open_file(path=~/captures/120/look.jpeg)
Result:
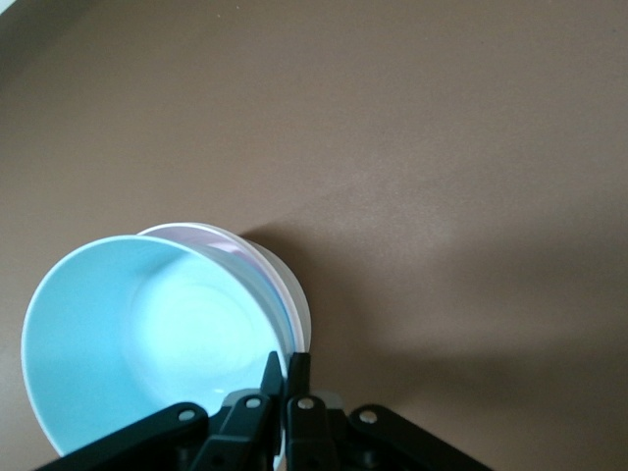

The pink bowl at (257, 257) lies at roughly 18.2 cm from the camera.
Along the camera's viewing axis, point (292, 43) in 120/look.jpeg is 22.4 cm out.
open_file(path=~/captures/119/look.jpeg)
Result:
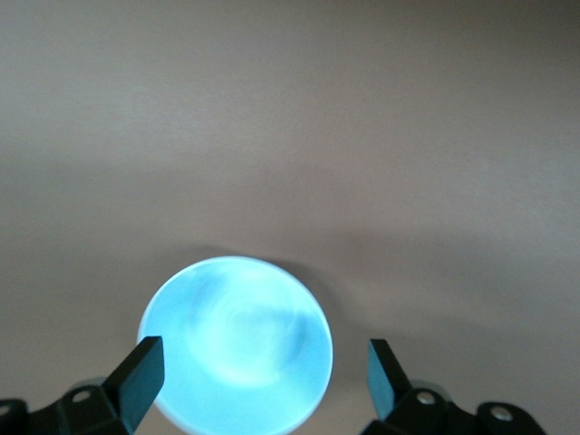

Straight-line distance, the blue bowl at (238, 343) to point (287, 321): 3.9 cm.
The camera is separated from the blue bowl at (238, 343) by 25.3 cm.
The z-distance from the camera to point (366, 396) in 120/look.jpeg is 20.6 cm.
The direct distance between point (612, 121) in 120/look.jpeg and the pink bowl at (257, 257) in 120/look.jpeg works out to 17.0 cm.
